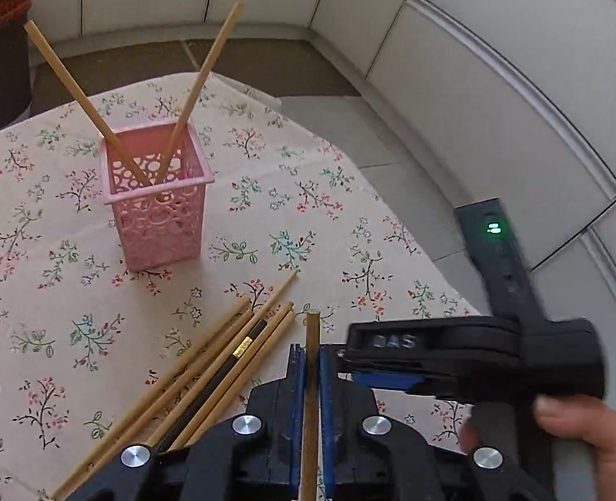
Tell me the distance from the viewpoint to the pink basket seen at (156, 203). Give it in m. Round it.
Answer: approx. 0.23m
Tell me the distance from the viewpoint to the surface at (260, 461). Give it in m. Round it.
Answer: approx. 0.07m
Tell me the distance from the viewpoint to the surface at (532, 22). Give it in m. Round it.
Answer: approx. 0.52m
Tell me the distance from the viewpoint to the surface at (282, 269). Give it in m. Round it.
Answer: approx. 0.33m
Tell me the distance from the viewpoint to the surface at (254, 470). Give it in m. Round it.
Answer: approx. 0.07m
